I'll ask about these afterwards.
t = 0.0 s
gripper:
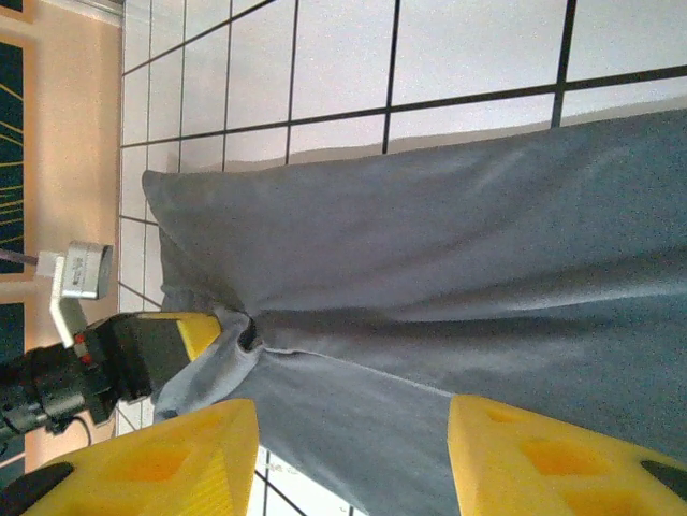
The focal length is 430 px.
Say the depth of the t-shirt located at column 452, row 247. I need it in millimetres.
Approximately 224 millimetres.

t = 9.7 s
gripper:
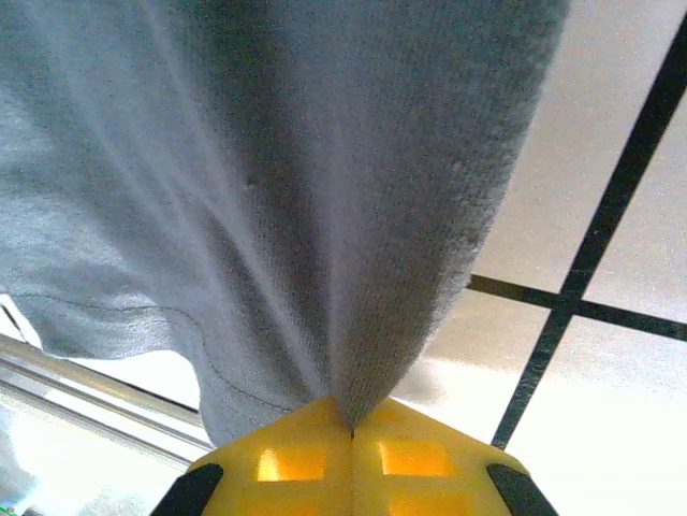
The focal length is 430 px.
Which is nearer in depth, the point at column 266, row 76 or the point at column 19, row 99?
The point at column 266, row 76.

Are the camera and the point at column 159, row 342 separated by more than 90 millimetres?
Yes.

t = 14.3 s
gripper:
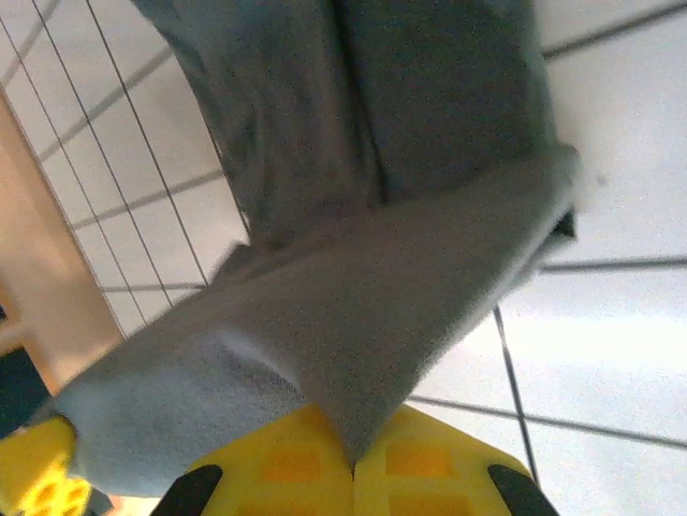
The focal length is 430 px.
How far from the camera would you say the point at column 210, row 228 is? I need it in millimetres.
Approximately 391 millimetres.

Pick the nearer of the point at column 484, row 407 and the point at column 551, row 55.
The point at column 551, row 55.

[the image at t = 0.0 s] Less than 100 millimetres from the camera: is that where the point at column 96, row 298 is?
No.

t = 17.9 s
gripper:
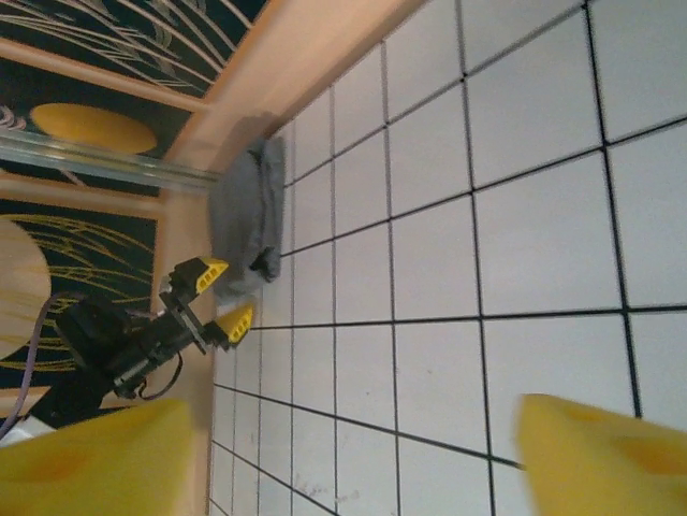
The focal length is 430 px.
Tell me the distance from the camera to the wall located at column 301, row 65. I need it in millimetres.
Approximately 527 millimetres.

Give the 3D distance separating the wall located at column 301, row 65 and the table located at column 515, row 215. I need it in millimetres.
Approximately 356 millimetres.

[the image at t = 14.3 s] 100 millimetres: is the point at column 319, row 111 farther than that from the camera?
Yes.

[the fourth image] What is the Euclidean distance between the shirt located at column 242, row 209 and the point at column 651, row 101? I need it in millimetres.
Approximately 538 millimetres.

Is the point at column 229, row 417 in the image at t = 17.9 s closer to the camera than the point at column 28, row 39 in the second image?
No.

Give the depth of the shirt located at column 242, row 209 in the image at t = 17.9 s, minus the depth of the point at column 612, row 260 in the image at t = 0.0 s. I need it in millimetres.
489 millimetres.

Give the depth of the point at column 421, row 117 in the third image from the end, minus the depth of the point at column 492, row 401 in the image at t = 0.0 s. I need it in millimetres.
-24 millimetres.

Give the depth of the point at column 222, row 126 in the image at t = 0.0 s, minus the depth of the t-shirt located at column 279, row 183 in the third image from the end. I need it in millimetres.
318 millimetres.

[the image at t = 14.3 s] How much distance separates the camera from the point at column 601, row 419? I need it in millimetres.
Approximately 233 millimetres.

